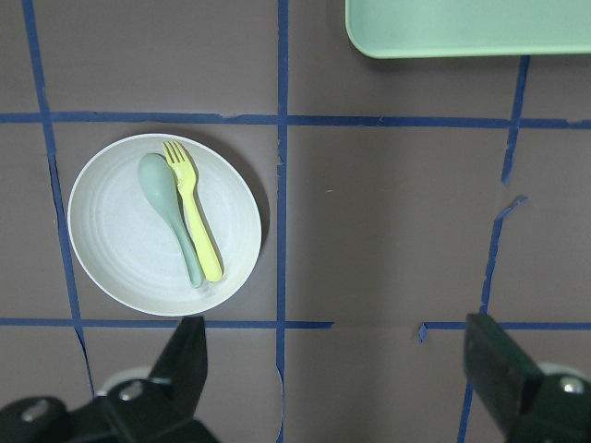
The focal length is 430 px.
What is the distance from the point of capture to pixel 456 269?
0.492 m

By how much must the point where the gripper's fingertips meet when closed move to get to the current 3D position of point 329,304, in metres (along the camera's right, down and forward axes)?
(0.019, 0.059, 0.344)

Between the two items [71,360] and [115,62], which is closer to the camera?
[115,62]

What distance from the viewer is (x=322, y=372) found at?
1.741ft

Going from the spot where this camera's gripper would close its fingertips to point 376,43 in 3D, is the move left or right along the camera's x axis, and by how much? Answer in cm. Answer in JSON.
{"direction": "right", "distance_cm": 5.9}

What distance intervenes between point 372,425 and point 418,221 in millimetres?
280

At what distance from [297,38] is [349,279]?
0.858 ft

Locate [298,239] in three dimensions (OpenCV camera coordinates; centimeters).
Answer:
(-0.5, 2.2, 47.9)

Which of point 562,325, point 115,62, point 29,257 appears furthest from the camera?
point 562,325

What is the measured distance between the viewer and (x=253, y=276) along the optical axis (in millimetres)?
492

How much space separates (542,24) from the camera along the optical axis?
41.4 cm

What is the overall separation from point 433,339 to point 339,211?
198 millimetres

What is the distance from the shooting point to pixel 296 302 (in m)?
0.502

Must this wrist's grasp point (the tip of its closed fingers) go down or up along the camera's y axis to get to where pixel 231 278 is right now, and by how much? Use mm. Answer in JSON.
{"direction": "down", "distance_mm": 26}

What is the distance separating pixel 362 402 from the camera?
0.545 m

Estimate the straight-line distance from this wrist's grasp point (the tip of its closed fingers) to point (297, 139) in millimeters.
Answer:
312

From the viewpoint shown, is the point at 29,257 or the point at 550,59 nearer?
the point at 550,59

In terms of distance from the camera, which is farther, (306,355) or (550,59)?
(306,355)

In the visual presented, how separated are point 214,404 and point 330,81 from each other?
411mm

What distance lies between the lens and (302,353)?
1.714 ft

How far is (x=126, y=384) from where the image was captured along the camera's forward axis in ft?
0.328

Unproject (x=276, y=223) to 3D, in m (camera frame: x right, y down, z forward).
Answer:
(-0.029, 0.004, 0.474)

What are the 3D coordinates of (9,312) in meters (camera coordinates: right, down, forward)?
(-0.341, 0.108, 0.500)

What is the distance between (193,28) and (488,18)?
0.283 metres

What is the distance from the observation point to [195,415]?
0.548 m

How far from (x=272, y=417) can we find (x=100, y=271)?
0.919ft

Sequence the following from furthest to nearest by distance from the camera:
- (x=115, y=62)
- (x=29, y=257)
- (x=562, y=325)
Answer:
1. (x=562, y=325)
2. (x=29, y=257)
3. (x=115, y=62)
